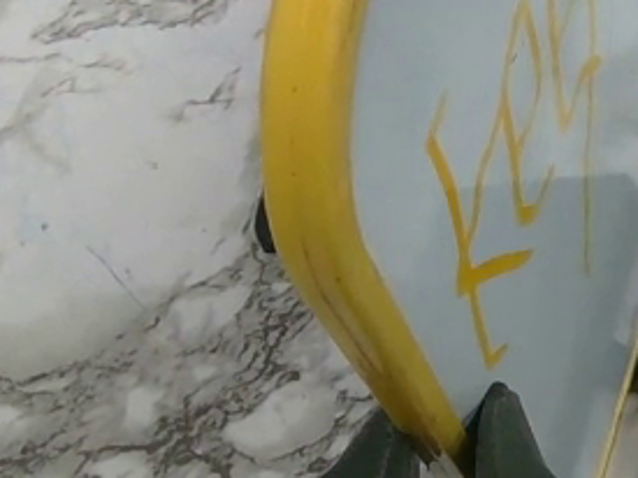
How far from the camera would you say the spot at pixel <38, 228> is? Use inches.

13.4

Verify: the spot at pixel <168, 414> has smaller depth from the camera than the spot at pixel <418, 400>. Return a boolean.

False

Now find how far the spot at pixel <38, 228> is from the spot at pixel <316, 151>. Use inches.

11.0

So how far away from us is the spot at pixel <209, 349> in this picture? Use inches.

13.0

